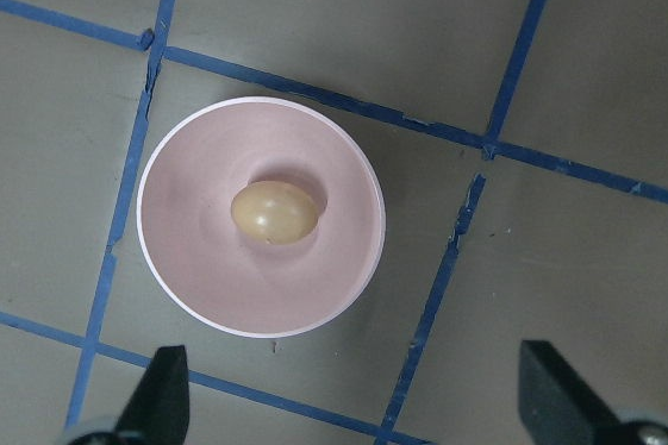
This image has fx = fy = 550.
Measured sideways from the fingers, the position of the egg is 3.4 centimetres left.
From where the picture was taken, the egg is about 34.8 centimetres away.
